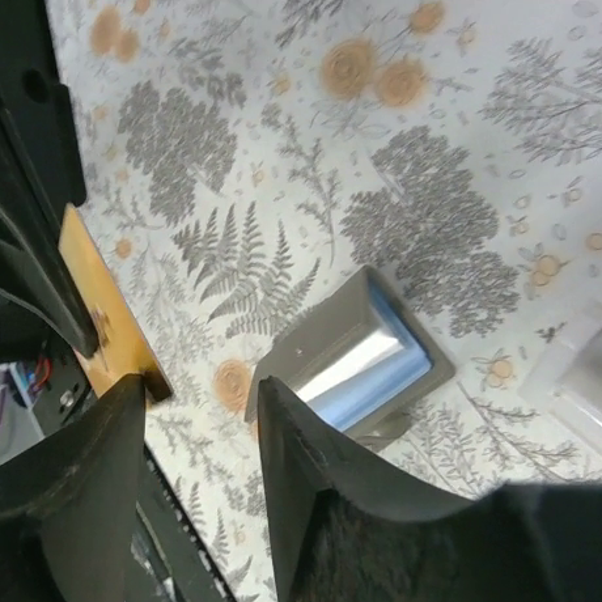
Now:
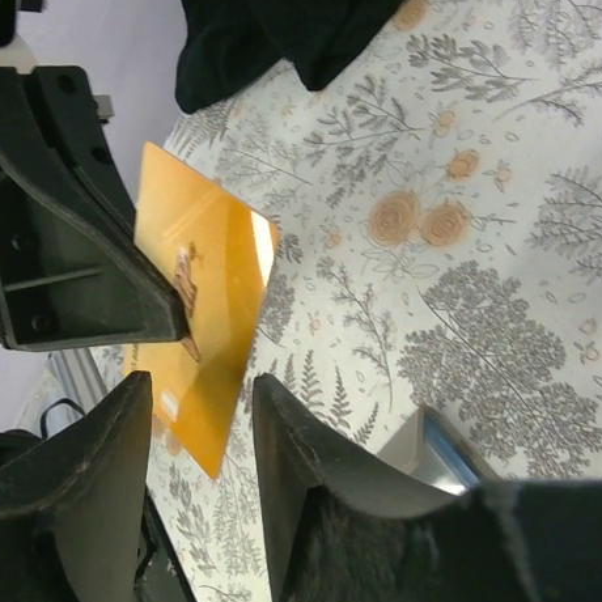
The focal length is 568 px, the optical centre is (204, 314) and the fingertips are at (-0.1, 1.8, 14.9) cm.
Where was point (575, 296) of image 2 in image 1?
[515, 172]
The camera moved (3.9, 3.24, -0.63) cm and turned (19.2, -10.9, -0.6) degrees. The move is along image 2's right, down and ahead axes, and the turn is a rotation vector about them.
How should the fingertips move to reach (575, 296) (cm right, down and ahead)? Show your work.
In image 1: (515, 172)
Lens distortion: small
Corrected for the turn = (515, 172) rotated by (-19.2, 10.9, 0.6) degrees = (663, 364)
Parallax in x = 663 - 575 = 88 px
Pixels from centre = 663 - 204 = 459 px
Depth = (focal length * move right - pixels from centre * move ahead) / parallax = (568 * 3.9 - 459 * (-0.63)) / 88 = (2215.2 - (-289.17)) / 88 = 2504.37 / 88 = 28.5 cm
Right of the camera ~ 18.8 cm
Down from the camera ~ -0.9 cm
Offset = (right, down, depth) - fingertips = (18.8, -0.9, 28.5) - (-0.1, 1.8, 14.9) = (18.9, -2.7, 13.6) cm
Between the fingers? no
